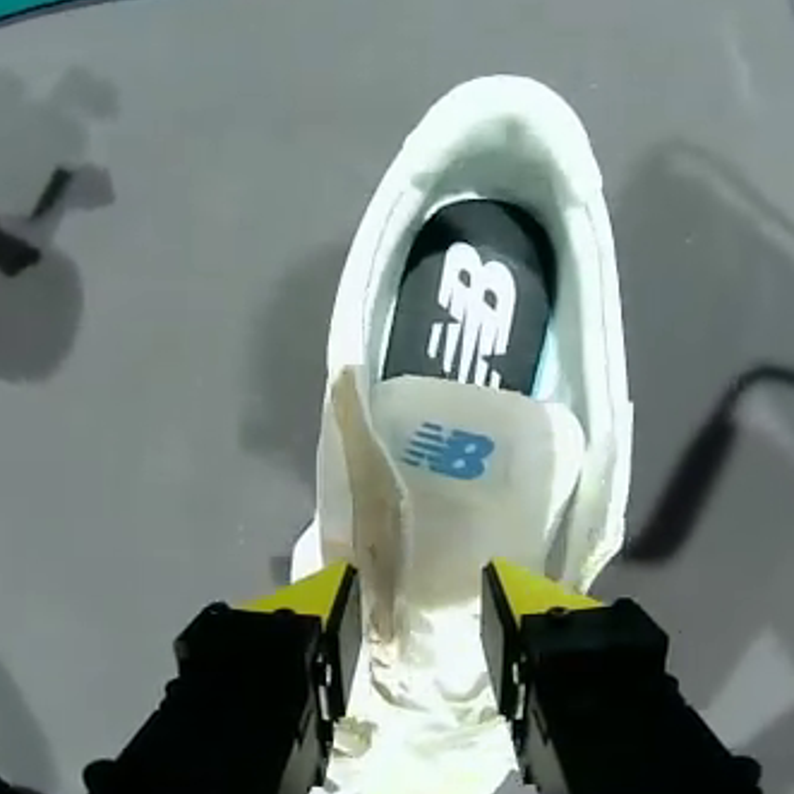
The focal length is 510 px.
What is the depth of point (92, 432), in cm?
22.3
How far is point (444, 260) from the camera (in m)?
0.18
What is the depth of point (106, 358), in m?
0.23
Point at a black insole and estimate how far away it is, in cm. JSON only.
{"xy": [476, 284], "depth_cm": 18.4}
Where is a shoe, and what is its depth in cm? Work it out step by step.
Position in the image: (476, 420)
Edges: (323, 432), (626, 480)
Size in pixels = √((626 − 323)² + (480 − 432)²) = 307 px
True size ≈ 8.2 cm
Depth = focal length × true size ÷ size in pixels = 510 × 8.2 ÷ 307 = 13.6 cm
